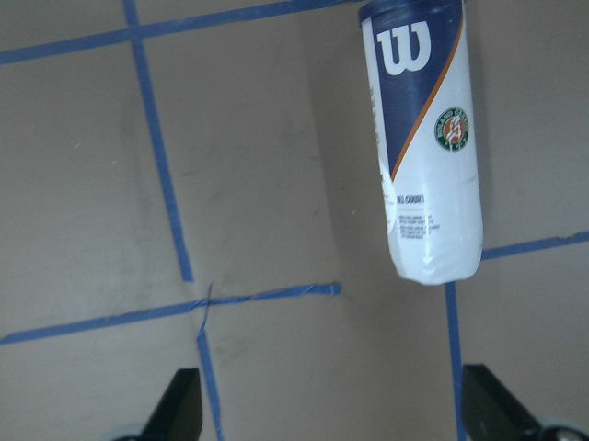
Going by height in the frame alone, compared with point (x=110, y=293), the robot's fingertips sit lower.
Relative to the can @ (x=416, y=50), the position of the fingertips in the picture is lower.
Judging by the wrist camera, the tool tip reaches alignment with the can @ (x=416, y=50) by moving up.
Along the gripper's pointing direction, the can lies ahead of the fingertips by 15.5 centimeters.
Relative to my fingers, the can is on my right.
